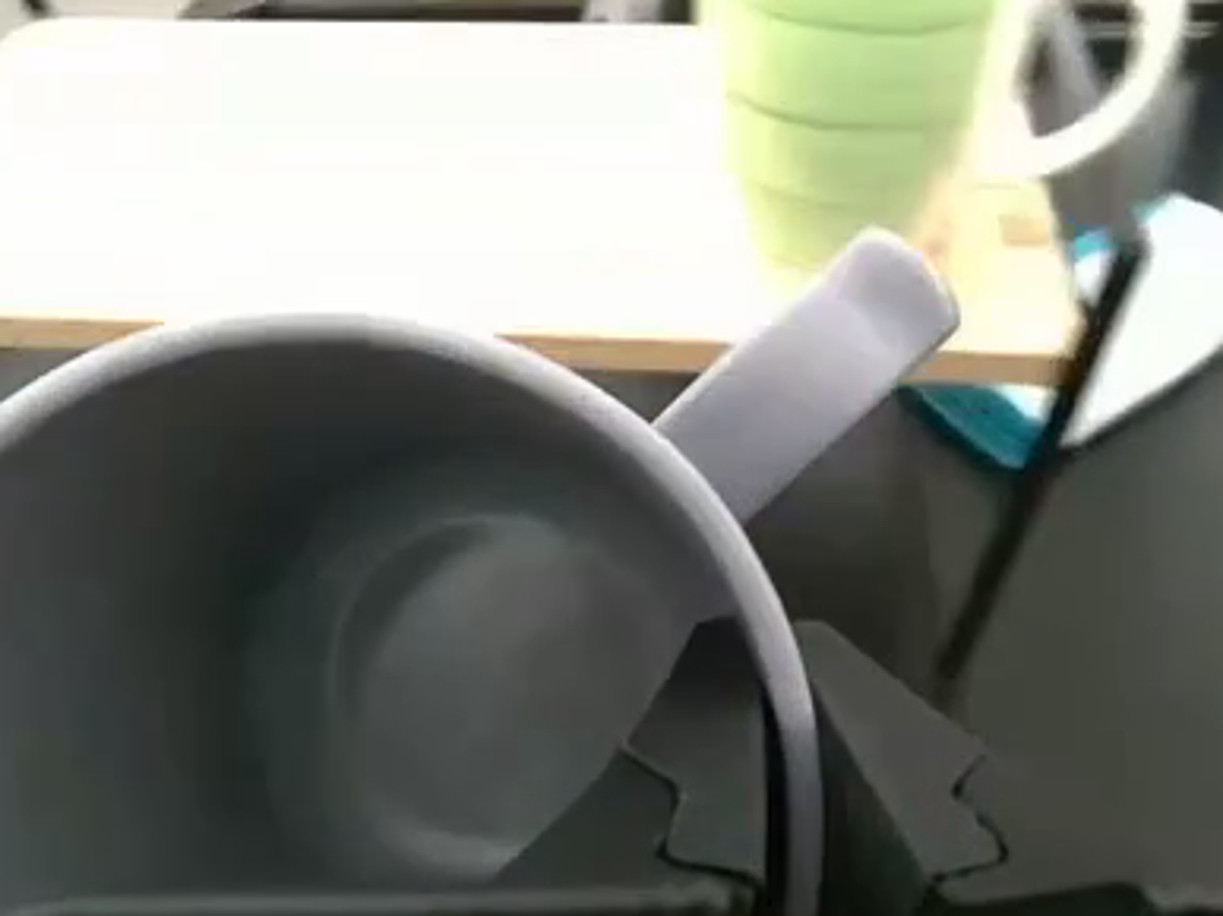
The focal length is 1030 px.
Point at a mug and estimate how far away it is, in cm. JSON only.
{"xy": [870, 17], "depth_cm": 22.3}
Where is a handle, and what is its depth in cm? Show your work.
Position in the image: (801, 380)
Endpoints: (772, 323), (859, 419)
Apparent size = sqrt((859 - 772)^2 + (419 - 323)^2) = 130 px
Actual size ≈ 1.5 cm
Distance = focal length * actual size / apparent size = 1030 * 1.5 / 130 = 11.9 cm
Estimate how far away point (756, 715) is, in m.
0.081
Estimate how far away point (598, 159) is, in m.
0.334
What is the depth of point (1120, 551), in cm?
40.7
